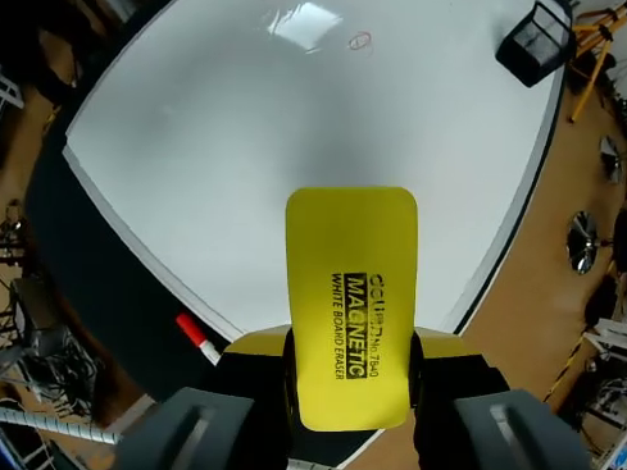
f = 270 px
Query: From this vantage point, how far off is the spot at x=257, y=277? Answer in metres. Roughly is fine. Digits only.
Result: 0.26
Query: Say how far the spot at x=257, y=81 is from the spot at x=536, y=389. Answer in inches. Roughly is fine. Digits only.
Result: 76
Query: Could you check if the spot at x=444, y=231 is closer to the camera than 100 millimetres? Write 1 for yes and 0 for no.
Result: 0
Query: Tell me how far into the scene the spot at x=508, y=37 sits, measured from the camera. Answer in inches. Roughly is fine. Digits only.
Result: 9
